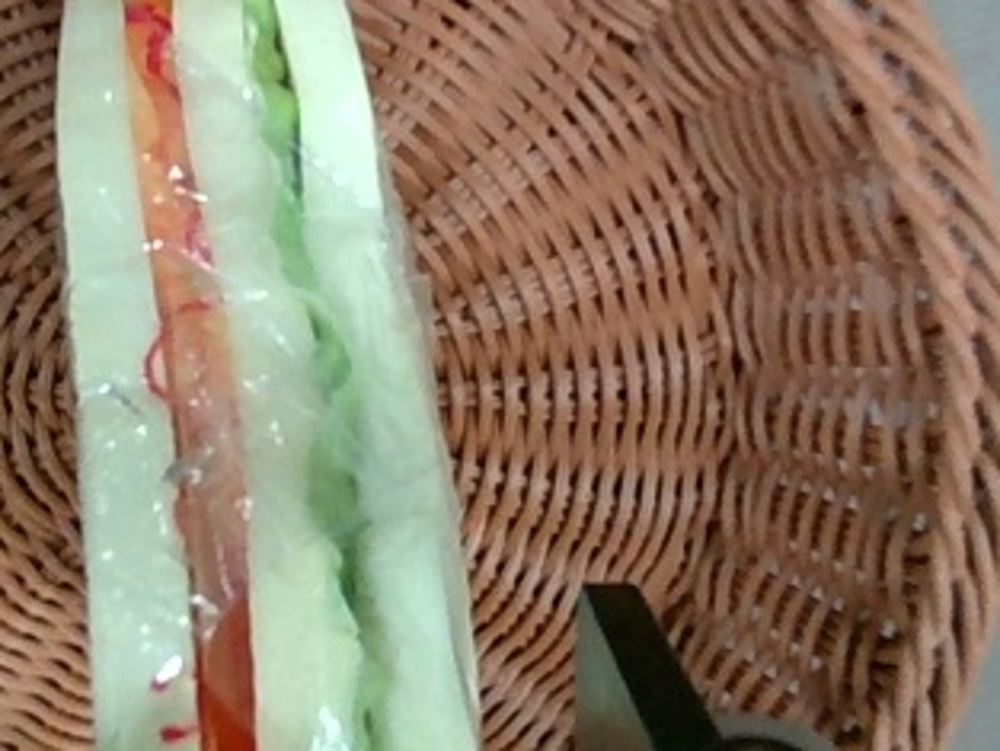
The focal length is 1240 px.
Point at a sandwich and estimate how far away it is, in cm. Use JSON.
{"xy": [285, 714], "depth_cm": 14.2}
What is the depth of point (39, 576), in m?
0.255
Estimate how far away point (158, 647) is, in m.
0.146
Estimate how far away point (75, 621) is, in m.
0.257
